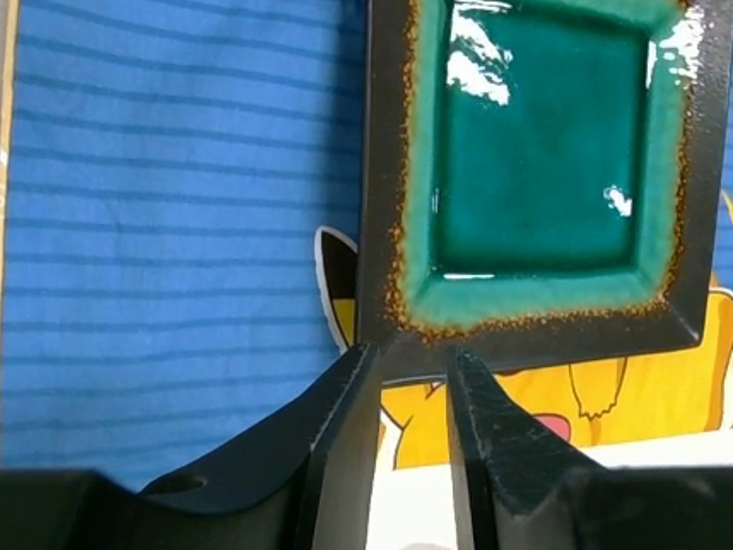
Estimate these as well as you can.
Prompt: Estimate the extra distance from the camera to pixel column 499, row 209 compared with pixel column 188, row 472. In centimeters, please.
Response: Around 21.8 cm deeper.

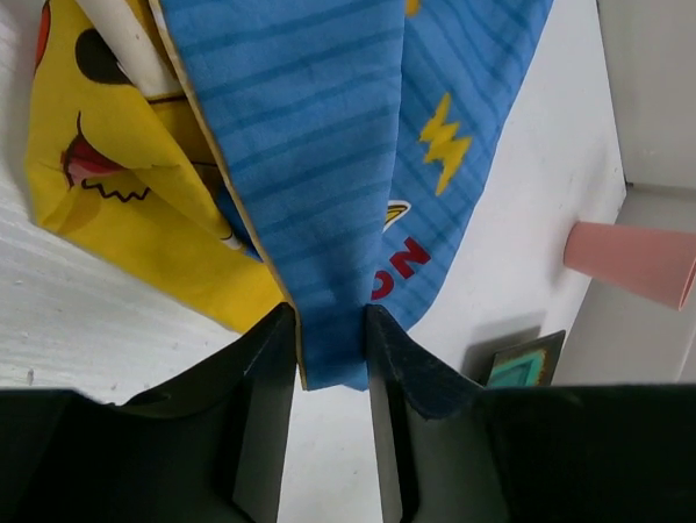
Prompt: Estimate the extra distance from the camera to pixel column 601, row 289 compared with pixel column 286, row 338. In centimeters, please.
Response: Around 61.5 cm deeper.

